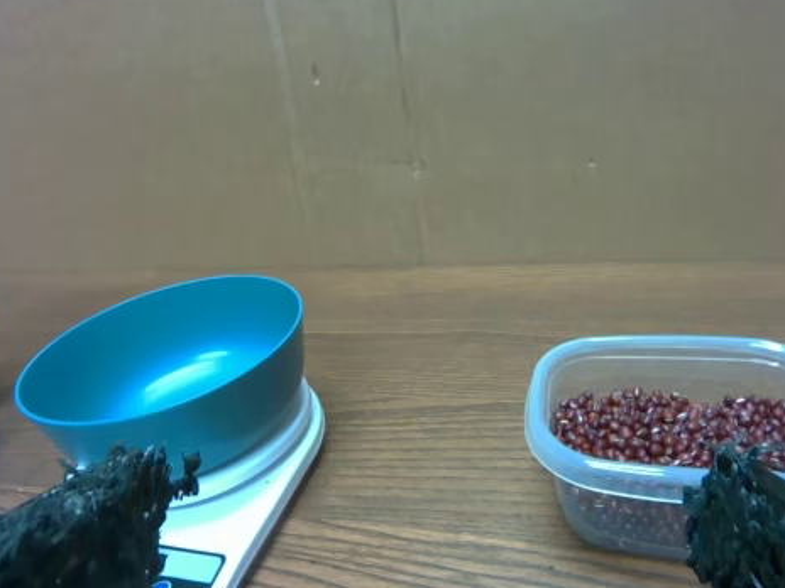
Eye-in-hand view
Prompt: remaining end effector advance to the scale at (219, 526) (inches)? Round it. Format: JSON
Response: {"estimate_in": 6}

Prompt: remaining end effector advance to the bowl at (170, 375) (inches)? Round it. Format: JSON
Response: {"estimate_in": 11}

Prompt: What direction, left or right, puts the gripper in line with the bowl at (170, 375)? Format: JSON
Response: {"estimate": "left"}

